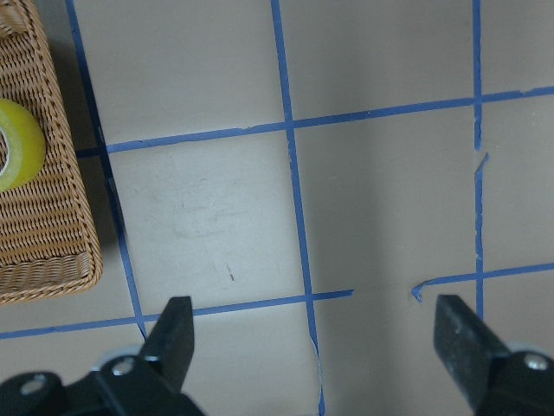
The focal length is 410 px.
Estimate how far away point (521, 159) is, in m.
0.529
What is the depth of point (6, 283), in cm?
51.3
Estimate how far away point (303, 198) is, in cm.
53.4
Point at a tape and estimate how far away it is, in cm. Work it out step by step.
Pixel: (20, 129)
Edges: (22, 107), (22, 184)
Span in the image = 184 - 107 = 77 px
True span: about 9.1 cm
Depth = focal length * true span / span in the image = 410 * 9.1 / 77 = 48.5 cm
